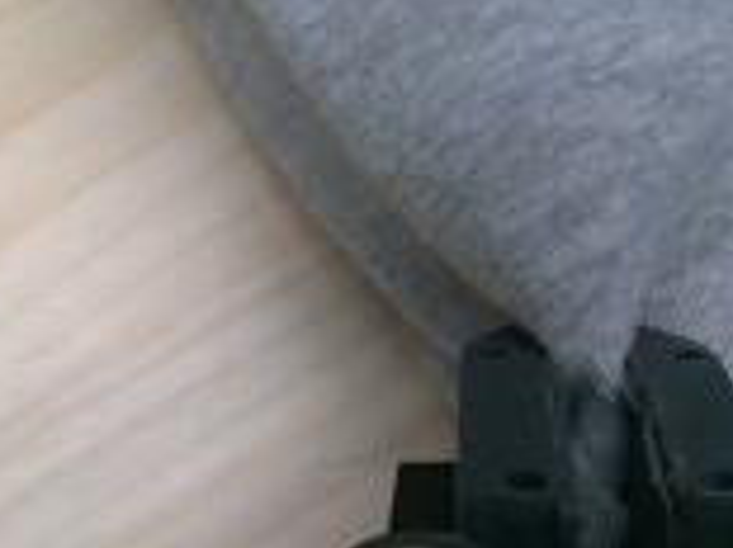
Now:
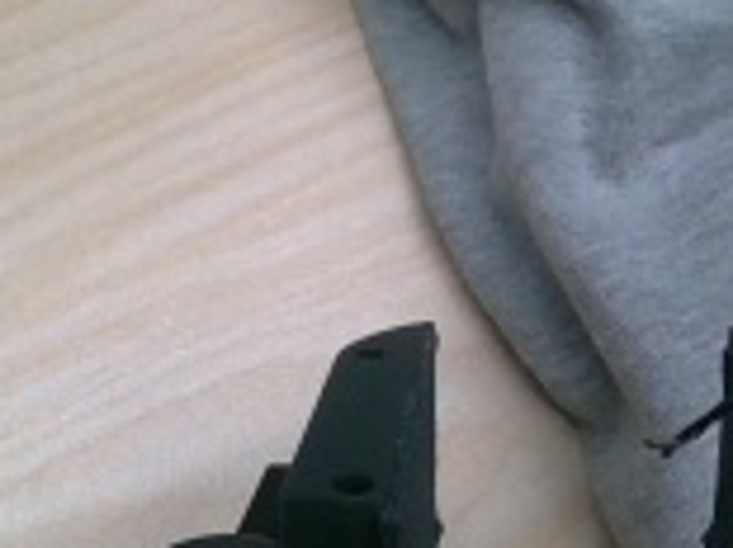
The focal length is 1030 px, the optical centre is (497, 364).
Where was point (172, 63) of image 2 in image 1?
out of view
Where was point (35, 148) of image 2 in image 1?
out of view
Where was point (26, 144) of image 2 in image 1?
out of view
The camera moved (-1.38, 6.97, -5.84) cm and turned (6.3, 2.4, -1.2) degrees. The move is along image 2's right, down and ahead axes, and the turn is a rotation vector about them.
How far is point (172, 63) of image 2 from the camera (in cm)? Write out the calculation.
In image 1: out of view, so can't triangulate
Depth by eye ≈ 17.8 cm
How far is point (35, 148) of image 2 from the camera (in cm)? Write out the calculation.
In image 1: out of view, so can't triangulate
Depth by eye ≈ 16.5 cm
